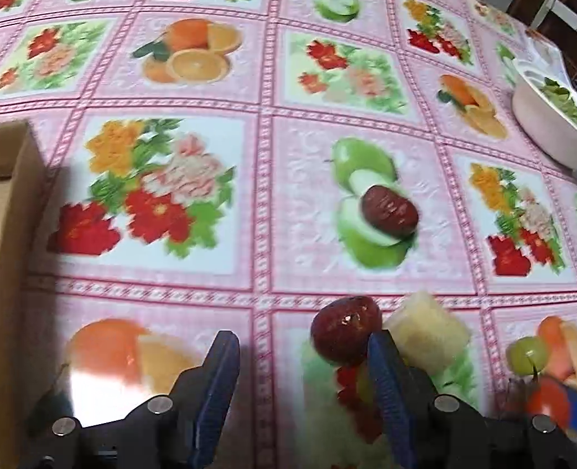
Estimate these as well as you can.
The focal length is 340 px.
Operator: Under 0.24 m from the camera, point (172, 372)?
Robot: yep
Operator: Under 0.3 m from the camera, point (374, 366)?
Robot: yep
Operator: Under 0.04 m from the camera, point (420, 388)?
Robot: nope
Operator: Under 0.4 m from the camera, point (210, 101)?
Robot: yep
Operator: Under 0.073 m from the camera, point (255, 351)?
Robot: nope
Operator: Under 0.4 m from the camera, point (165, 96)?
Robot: yep
